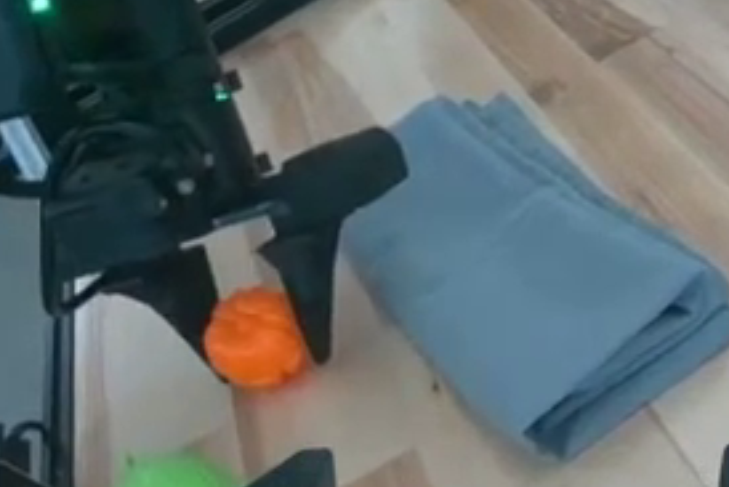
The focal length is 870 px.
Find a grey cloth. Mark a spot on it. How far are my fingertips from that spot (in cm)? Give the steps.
Where the fingertips would meet: pixel (531, 476), depth ≈ 10.9 cm
Grey cloth: pixel (560, 307), depth ≈ 36.3 cm
Ahead = object depth - fingertip depth = 36.3 - 10.9 = 25.4 cm
Right of the fingertips ≈ 3.7 cm
Down from the fingertips ≈ -2.8 cm
Straight-line distance = sqrt(ahead^2 + right^2 + down^2) = sqrt(25.4^2 + 3.7^2 + (-2.8)^2) = 25.8 cm
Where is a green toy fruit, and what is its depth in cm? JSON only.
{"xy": [174, 485], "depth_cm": 36.6}
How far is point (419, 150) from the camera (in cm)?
48.3
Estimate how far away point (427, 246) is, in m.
0.443
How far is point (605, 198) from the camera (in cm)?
41.8
